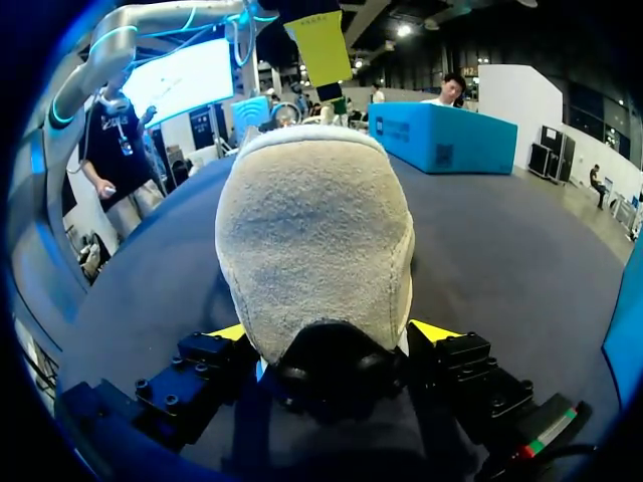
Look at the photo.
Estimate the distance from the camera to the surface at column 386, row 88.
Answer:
The surface at column 386, row 88 lies at roughly 5.01m from the camera.
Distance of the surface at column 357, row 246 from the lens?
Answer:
The camera is separated from the surface at column 357, row 246 by 0.07m.
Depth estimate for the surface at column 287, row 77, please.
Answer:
Measured from the camera, the surface at column 287, row 77 is 4.65m away.
